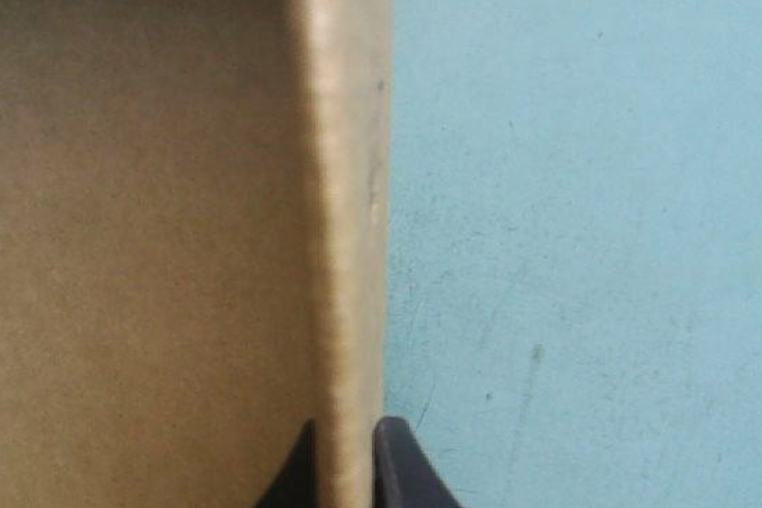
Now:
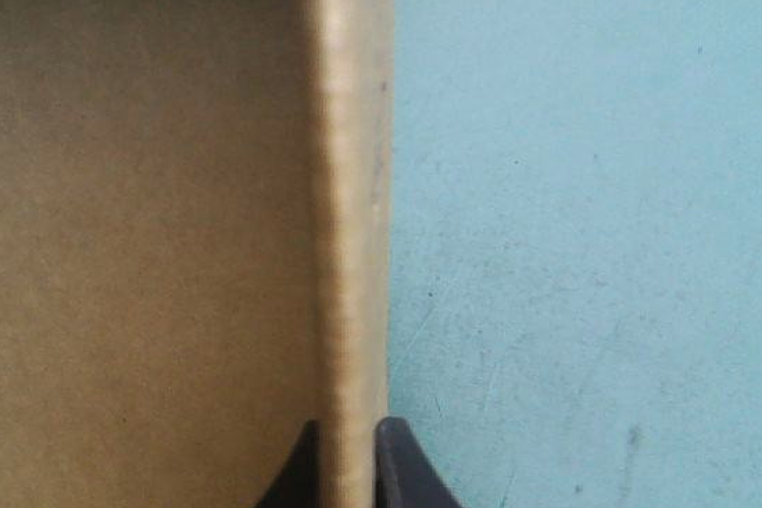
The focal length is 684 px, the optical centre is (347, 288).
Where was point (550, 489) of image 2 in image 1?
[466, 396]
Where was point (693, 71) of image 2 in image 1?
[594, 51]
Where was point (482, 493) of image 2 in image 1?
[409, 400]
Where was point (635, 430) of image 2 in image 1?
[537, 348]
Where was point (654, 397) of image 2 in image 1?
[554, 321]
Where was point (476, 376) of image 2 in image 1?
[406, 306]
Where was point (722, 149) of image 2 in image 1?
[617, 116]
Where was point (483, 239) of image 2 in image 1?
[414, 192]
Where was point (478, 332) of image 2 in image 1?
[408, 269]
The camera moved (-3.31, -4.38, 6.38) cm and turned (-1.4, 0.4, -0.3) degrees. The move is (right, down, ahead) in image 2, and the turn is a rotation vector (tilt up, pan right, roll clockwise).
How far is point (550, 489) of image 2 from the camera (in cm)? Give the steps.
In image 1: (466, 396)
Lens distortion: small
Without the rotation = (466, 396) rotated by (1.4, -0.4, 0.3) degrees = (460, 379)
Shift in y = 379 - 489 = -110 px
Pixels from centre = 379 - 288 = 91 px
Depth = (focal length * move down - pixels from centre * move ahead) / shift = (684 * (-4.38) - 91 * 6.38) / (-110) = (-2995.92 - 580.58) / (-110) = -3576.5 / (-110) = 32.5 cm
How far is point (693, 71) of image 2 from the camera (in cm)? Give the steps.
In image 1: (594, 51)
Lens distortion: small
Without the rotation = (594, 51) rotated by (1.4, -0.4, 0.3) degrees = (592, 34)
Shift in x = 592 - 693 = -101 px
Pixels from centre = 592 - 347 = 245 px
Depth = (focal length * move right - pixels from centre * move ahead) / shift = (684 * (-3.31) - 245 * 6.38) / (-101) = (-2264.04 - 1563.1) / (-101) = -3827.14 / (-101) = 37.9 cm
